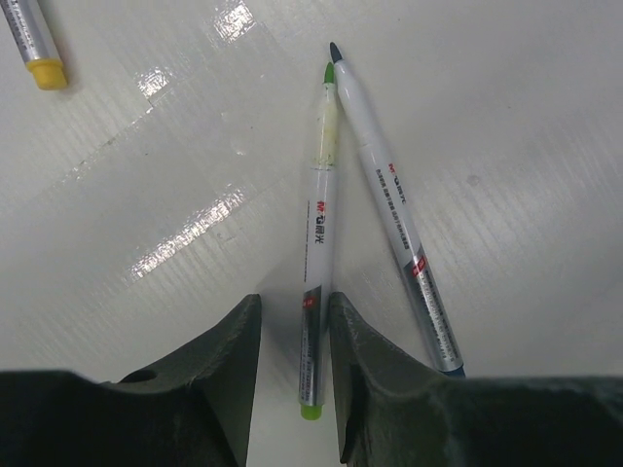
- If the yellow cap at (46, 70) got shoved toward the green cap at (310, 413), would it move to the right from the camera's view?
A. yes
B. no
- A
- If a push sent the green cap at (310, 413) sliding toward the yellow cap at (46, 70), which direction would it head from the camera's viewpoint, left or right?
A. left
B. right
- A
